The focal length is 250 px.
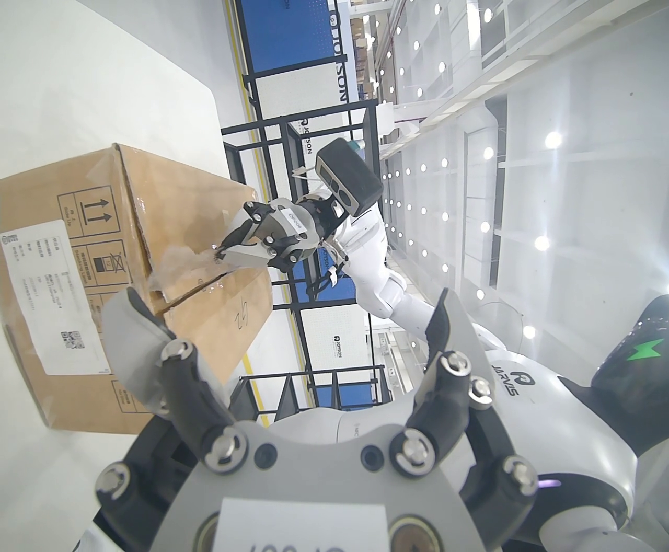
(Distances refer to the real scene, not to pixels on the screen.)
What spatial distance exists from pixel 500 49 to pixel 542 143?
1.64m

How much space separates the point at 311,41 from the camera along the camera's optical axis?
243.4 centimetres

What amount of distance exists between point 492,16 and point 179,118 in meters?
5.88

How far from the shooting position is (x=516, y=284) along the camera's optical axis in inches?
180.49

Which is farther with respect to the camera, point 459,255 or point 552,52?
point 459,255

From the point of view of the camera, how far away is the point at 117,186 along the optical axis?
16.4cm

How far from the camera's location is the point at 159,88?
0.44 metres

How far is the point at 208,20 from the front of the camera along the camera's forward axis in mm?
1952

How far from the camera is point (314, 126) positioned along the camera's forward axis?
108.94 inches

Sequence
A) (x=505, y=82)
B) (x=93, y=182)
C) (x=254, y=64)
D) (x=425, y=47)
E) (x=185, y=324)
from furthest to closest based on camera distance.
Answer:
(x=425, y=47), (x=505, y=82), (x=254, y=64), (x=185, y=324), (x=93, y=182)

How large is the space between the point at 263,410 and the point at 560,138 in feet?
17.89

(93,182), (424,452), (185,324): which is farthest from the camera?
(185,324)

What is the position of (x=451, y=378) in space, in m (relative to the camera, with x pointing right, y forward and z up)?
(0.039, 0.072, -0.029)

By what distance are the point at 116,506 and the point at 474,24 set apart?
6404 millimetres

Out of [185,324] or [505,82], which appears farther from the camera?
[505,82]

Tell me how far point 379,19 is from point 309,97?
12.039 ft

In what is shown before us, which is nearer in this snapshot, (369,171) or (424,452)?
(424,452)

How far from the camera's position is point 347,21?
2544 mm

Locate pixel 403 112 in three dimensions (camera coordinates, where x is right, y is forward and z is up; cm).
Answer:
(170.8, 498.1, 343.8)

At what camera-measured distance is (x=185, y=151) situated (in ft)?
1.72

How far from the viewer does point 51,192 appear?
16.9 centimetres

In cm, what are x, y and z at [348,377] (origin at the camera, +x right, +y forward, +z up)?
(43.1, 374.7, -145.0)

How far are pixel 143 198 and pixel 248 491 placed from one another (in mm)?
203
